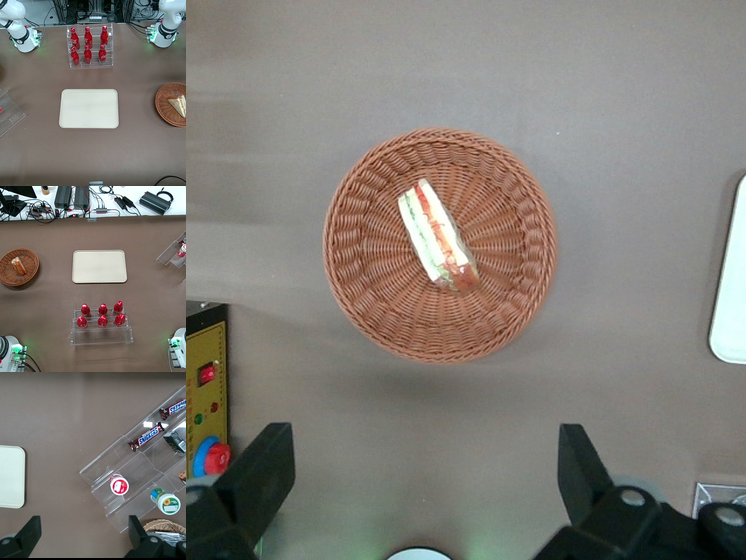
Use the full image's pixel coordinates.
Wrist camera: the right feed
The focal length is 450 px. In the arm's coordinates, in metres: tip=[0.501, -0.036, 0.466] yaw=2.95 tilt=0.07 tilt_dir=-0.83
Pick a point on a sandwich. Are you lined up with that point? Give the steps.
Sandwich: at (437, 235)
Where the gripper would land: (470, 281)
Error right in the image ≈ -0.034 m
Error up in the image ≈ 0.065 m
Image right, in the arm's axes = (cos(yaw), sin(yaw)) = (cos(2.95), sin(2.95)) = (-0.982, 0.190)
Image up, in the arm's axes = (-sin(yaw), cos(yaw)) = (-0.190, -0.982)
Move = error right × image right + error up × image up = -0.034 × (-0.982, 0.190) + 0.065 × (-0.190, -0.982) = (0.021, -0.070) m
Target = tip + move = (0.501, -0.036) + (0.021, -0.070) = (0.522, -0.106) m
Distance to move = √(0.021² + (-0.070)²) = 0.073 m
Lined up (within 0.02 m)? 0.073 ≥ 0.02, so no
